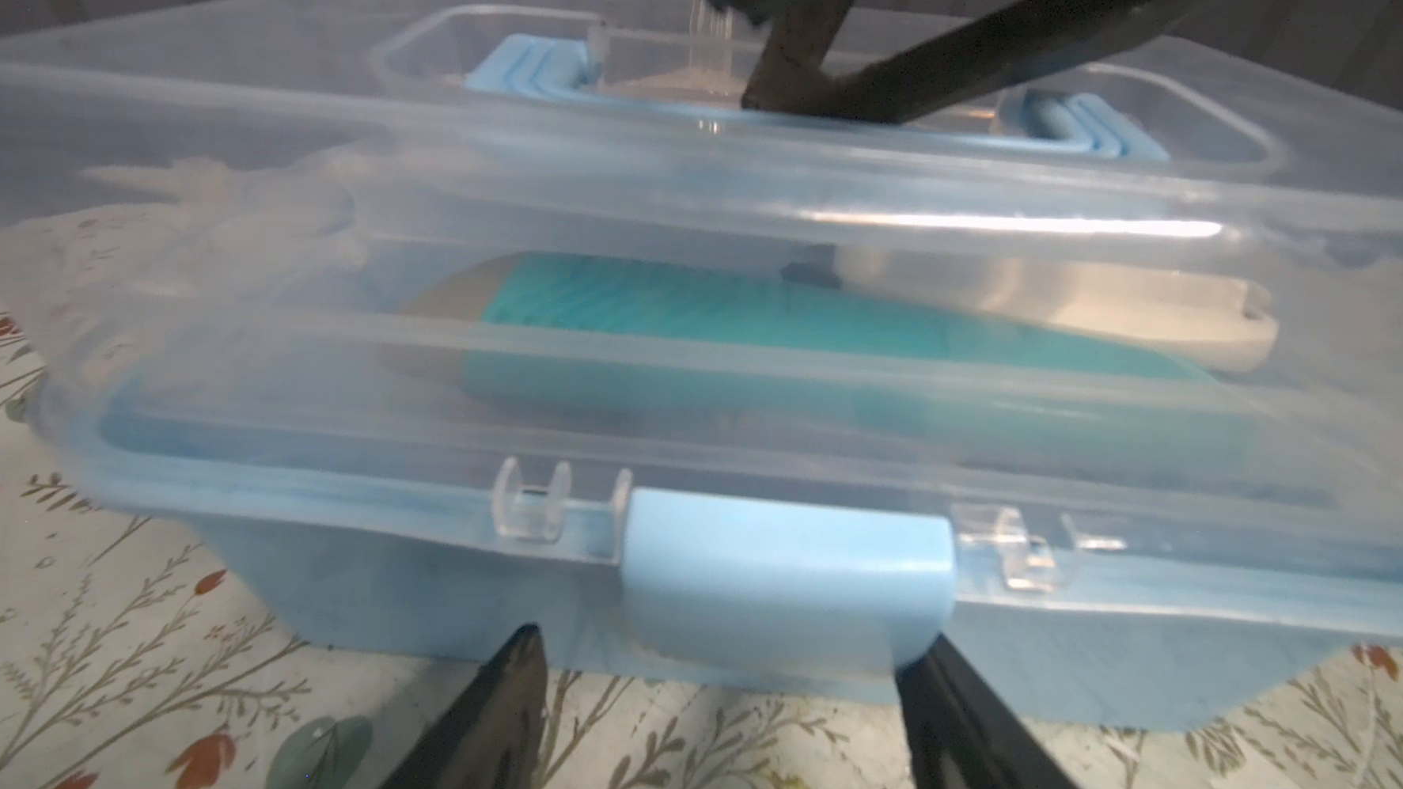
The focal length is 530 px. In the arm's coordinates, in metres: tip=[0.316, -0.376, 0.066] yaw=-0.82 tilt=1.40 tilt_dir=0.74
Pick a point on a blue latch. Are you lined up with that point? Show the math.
Blue latch: at (783, 578)
Where the gripper would land if lowered straight down: (718, 656)
Offset right in the picture ≈ 0.008 m
Offset up in the picture ≈ -0.003 m
Picture right, in the arm's axes = (cos(yaw), sin(yaw)) = (cos(-0.82), sin(-0.82)) = (0.682, -0.731)
Picture up, in the arm's axes = (-sin(yaw), cos(yaw)) = (0.731, 0.682)
Move = offset right × picture right + offset up × picture up = 0.008 × (0.682, -0.731) + (-0.003) × (0.731, 0.682) = (0.003, -0.008) m
New position = tip + move = (0.316, -0.376) + (0.003, -0.008) = (0.319, -0.384) m
Length of the move = √(0.003² + (-0.008)²) = 0.009 m
Lined up (within 0.02 m)? 0.009 < 0.02, so yes
